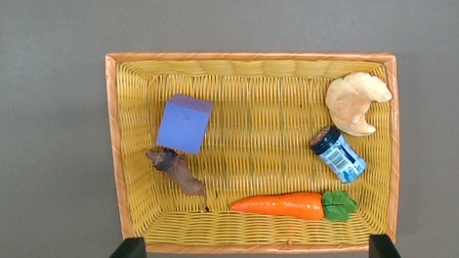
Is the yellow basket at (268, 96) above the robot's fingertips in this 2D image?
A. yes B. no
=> A
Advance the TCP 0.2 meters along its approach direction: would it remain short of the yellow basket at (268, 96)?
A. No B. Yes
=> B
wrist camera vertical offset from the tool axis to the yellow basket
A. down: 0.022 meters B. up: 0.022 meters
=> B
